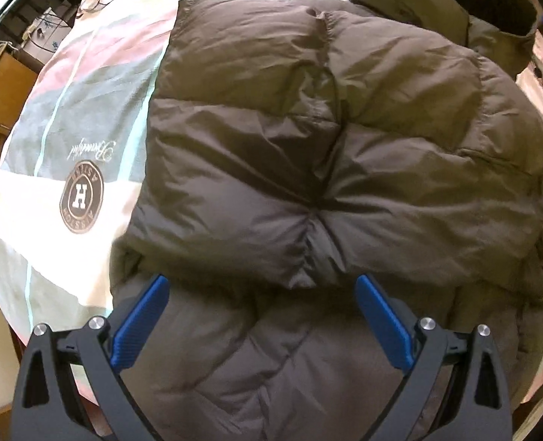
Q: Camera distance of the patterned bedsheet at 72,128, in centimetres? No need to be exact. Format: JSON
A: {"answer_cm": 20}
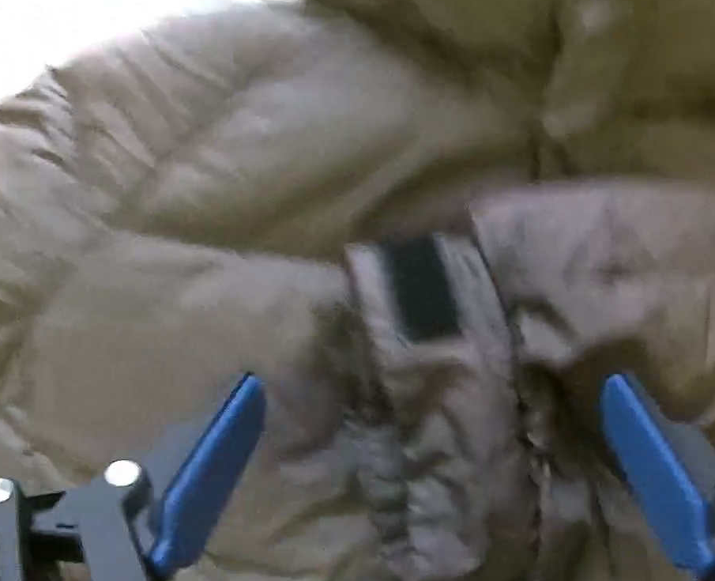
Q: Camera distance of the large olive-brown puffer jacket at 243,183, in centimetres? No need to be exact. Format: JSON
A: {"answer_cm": 19}
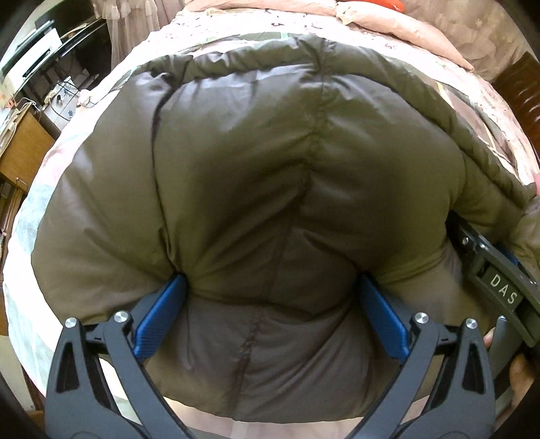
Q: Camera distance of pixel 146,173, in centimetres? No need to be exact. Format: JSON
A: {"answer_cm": 9}
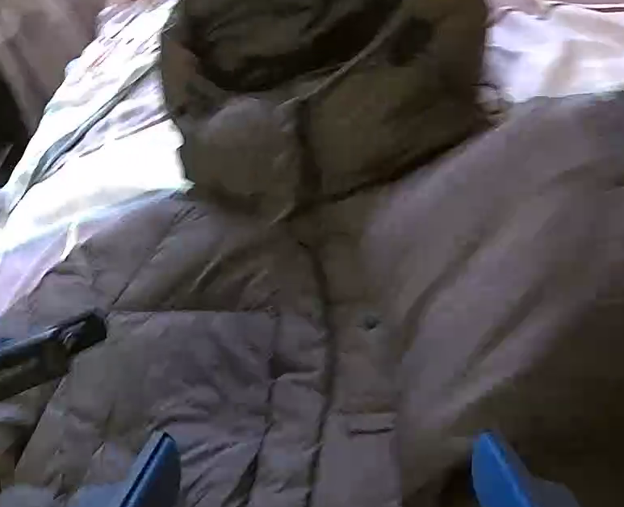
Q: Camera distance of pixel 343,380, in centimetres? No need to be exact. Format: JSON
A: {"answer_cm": 33}
